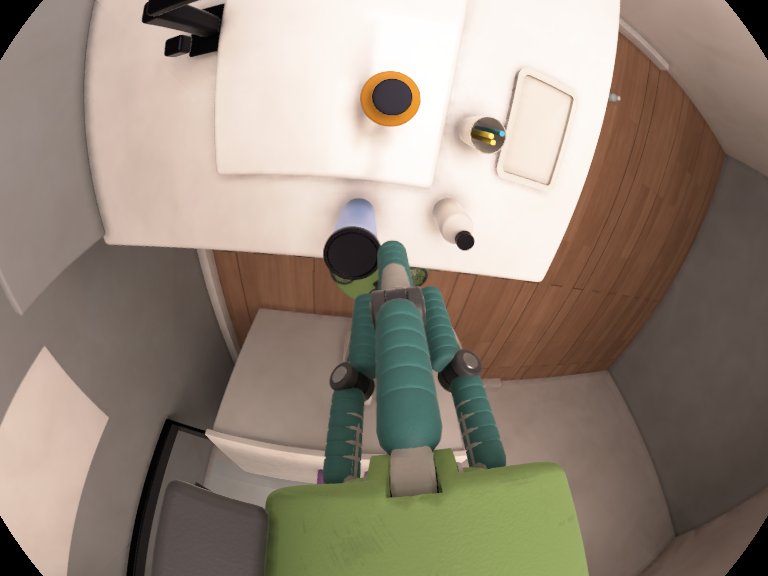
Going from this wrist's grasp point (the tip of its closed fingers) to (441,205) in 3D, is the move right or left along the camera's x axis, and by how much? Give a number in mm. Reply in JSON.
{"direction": "right", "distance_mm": 94}

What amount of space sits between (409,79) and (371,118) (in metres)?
0.07

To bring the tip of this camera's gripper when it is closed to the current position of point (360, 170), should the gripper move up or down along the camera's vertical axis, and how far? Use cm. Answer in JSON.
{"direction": "up", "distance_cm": 19.9}

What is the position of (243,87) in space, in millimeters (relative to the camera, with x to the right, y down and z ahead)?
(-227, -324, 307)

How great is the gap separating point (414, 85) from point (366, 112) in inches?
2.65

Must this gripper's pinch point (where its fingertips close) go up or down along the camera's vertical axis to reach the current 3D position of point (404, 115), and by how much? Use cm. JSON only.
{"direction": "up", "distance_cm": 21.1}

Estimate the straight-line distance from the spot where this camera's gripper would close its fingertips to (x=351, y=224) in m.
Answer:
0.25

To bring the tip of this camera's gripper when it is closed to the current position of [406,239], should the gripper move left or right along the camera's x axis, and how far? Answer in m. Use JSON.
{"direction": "right", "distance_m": 0.038}

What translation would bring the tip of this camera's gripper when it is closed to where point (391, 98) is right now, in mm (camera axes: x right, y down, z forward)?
(2, -211, 110)

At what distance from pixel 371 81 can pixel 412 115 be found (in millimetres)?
66

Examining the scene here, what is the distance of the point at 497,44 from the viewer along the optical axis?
29.0 centimetres

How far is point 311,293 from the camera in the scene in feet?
5.68

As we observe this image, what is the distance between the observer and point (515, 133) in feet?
1.27

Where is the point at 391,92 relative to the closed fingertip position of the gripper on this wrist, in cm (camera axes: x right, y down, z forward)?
(0.1, -21.7, 10.6)

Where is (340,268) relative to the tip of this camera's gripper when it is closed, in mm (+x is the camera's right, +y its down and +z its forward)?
(-67, -32, 239)

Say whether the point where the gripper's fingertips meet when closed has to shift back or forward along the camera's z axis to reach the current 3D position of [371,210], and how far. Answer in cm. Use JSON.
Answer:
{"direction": "forward", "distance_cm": 31.0}

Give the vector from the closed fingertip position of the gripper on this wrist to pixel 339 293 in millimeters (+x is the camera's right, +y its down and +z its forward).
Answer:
(-297, 31, 1606)

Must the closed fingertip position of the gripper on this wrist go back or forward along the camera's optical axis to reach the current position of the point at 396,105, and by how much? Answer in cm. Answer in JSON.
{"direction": "forward", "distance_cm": 11.5}

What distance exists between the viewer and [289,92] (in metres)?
0.33

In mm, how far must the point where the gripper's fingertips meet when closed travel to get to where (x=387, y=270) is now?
32
